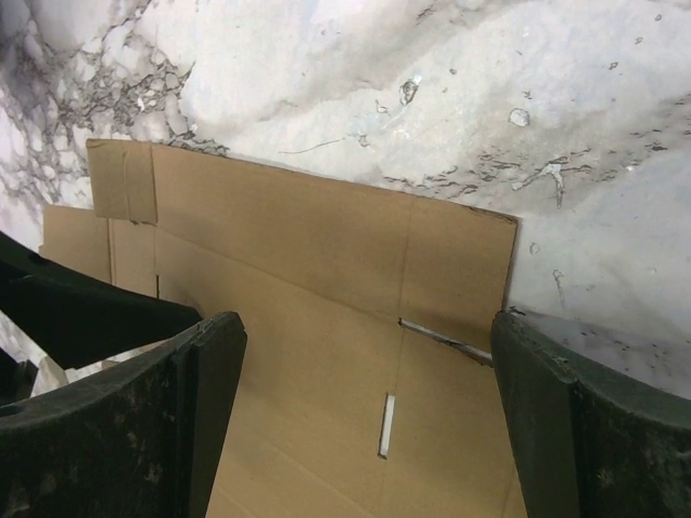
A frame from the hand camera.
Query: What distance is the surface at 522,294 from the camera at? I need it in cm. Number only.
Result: 14.3
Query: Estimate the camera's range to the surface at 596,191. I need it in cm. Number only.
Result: 12.5
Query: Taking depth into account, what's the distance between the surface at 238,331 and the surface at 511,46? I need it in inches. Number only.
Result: 4.6
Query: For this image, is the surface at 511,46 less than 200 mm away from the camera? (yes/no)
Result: yes
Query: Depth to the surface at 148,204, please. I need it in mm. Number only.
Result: 284
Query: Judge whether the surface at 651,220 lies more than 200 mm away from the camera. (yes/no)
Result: no
